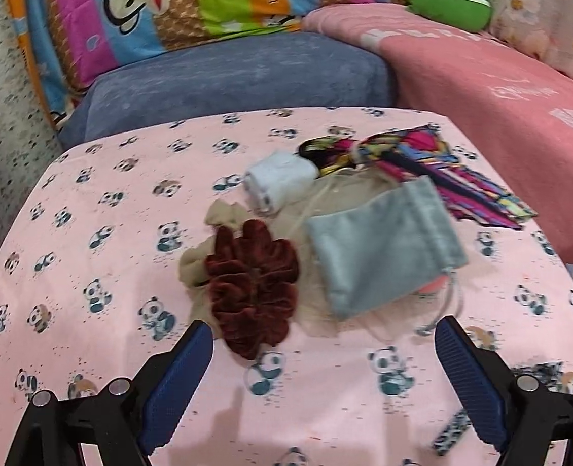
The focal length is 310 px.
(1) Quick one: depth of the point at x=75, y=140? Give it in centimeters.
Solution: approximately 66.0 centimeters
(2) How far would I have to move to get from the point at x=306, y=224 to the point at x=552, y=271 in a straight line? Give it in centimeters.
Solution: approximately 25.2 centimeters
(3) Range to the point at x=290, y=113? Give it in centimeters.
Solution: approximately 43.4 centimeters
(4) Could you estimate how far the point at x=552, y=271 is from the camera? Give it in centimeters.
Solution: approximately 22.5 centimeters
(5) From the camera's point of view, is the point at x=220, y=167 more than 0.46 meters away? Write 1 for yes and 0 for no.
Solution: 0
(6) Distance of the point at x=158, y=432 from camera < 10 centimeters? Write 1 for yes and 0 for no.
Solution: 1
